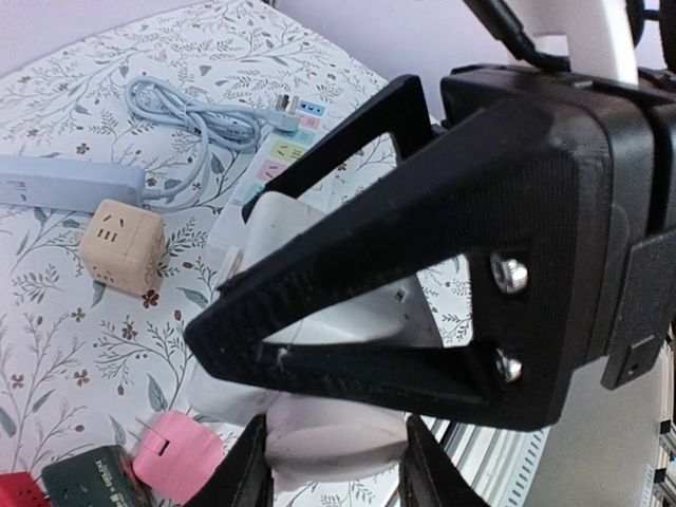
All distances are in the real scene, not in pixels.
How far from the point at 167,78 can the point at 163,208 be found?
0.22 meters

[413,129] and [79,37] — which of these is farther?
[79,37]

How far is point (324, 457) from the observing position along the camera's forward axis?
76 millimetres

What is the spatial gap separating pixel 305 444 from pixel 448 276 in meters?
0.38

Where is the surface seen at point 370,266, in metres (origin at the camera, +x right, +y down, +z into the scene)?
(0.005, 0.003, 0.051)

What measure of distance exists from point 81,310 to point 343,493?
276 millimetres

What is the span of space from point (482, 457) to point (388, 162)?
39.3 cm

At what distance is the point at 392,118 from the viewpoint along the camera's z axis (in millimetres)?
111

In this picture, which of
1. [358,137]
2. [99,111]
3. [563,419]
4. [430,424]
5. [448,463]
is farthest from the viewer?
[563,419]

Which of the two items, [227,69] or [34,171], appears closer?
[34,171]

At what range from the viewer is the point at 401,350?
0.07m

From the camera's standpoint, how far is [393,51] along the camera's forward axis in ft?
2.06

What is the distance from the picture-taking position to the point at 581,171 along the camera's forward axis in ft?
0.11

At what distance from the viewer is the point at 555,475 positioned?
13.20 inches

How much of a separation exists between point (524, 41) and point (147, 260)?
273 mm

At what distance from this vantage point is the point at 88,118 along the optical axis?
1.136 ft

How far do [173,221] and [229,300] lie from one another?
0.30 metres

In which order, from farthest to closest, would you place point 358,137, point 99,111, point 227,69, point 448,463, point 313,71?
1. point 313,71
2. point 227,69
3. point 99,111
4. point 358,137
5. point 448,463

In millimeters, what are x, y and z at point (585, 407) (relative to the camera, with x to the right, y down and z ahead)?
(371, 235, 408)

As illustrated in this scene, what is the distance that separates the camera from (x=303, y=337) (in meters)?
0.07

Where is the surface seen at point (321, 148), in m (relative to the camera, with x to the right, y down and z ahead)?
(-0.004, -0.033, 0.115)

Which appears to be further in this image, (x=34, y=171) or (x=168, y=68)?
(x=168, y=68)

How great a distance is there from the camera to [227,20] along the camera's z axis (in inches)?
21.57
